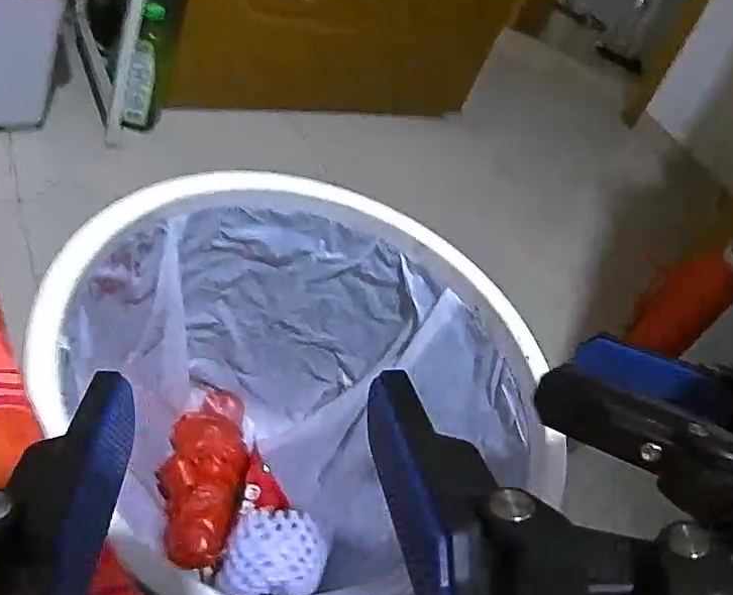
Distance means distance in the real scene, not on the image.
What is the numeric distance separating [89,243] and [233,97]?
40.14 inches

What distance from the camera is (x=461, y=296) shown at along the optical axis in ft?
1.12

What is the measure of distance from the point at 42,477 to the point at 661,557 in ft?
0.29

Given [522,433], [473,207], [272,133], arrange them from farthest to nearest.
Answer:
1. [473,207]
2. [272,133]
3. [522,433]

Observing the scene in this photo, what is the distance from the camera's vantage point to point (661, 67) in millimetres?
2165

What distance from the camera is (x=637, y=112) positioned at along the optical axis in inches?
89.78

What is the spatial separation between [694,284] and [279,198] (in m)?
0.88

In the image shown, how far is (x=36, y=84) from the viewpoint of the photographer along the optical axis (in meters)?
0.87

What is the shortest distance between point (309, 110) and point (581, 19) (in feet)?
7.00

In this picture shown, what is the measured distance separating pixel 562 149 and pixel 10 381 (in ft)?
6.14

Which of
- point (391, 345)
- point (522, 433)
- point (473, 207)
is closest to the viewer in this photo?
point (522, 433)

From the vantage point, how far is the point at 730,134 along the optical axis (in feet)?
6.88

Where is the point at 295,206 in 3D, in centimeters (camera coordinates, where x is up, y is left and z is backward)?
(5.0, 3.9, -33.8)

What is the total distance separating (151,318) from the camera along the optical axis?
1.082ft

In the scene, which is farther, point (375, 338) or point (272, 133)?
point (272, 133)

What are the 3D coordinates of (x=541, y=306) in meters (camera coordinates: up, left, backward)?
(-0.023, -0.352, -1.214)

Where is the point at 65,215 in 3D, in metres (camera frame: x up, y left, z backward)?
(0.120, 0.459, -0.864)

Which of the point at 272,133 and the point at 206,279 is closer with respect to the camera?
the point at 206,279

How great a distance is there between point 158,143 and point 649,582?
3.655ft

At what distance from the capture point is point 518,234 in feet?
4.45

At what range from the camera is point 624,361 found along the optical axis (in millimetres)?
200

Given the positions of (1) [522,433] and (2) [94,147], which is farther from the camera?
(2) [94,147]

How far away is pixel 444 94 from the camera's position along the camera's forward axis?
4.985ft
